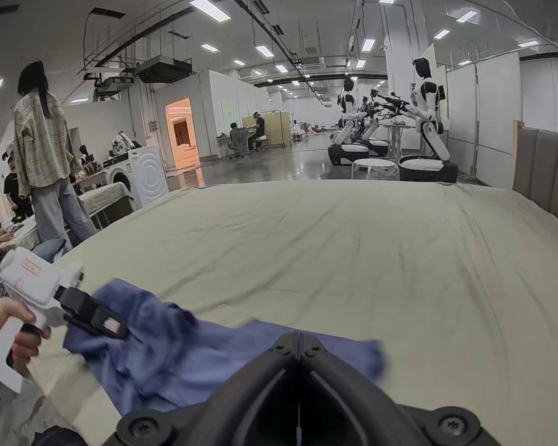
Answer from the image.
Is the point at (x=333, y=54) at less than 10 metres from the camera? yes
From this vantage point, how far off is the point at (x=106, y=154) in metres? 5.56 metres from the camera.
Distance of the point at (x=122, y=274) from the lens in metres? Looks like 0.46 metres.
What's the distance between the point at (x=288, y=112) and the point at (x=122, y=274) in metres? About 8.04 metres, straight-line.
Please compute the straight-line distance between the point at (x=293, y=81) and the point at (x=106, y=154). In metres, please. approx 6.75 metres
Checking: how far is the point at (x=293, y=81) from my camera right now in metres? Roughly 7.17 metres.
